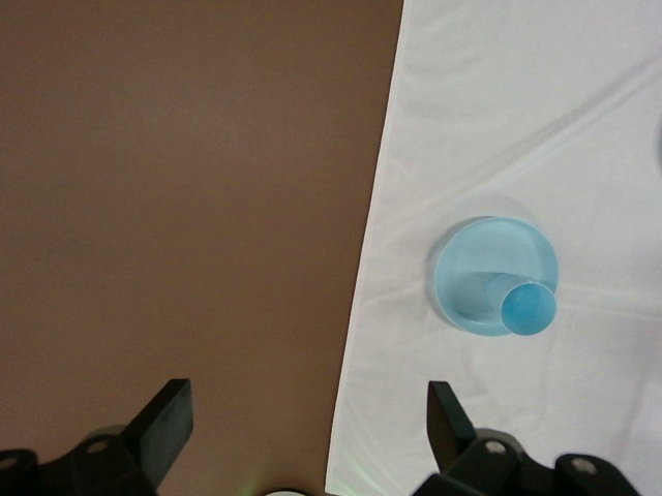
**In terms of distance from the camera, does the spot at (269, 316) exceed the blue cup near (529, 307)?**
yes

